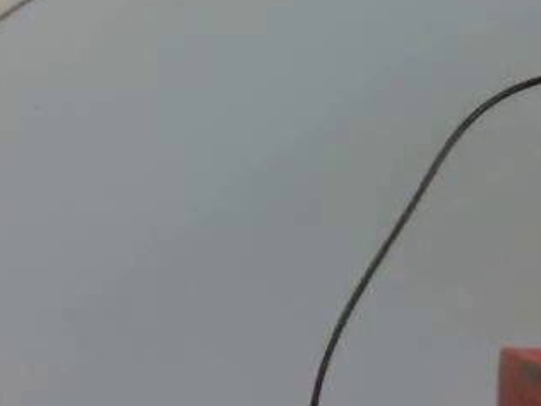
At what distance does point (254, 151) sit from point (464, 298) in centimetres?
5.2

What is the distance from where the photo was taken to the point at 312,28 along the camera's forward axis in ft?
0.707

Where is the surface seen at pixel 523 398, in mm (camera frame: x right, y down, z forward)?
(30, 23, 123)

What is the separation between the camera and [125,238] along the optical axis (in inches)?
8.49

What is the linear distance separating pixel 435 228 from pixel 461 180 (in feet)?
0.036

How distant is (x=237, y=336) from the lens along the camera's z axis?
0.209 metres

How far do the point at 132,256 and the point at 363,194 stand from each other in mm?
49

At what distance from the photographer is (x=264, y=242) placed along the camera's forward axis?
21.1cm

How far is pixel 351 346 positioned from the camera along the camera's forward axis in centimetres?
20.4

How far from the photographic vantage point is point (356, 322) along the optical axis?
0.672ft

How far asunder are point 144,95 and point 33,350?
57mm

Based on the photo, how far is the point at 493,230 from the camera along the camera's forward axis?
203 mm

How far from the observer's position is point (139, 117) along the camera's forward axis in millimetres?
219

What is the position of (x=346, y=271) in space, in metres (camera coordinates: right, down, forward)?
(0.015, 0.014, 0.207)

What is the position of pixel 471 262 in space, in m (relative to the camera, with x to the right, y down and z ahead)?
(0.039, 0.012, 0.202)

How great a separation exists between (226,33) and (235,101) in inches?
0.58

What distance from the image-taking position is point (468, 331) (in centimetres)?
20.1

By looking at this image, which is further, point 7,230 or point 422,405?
point 7,230
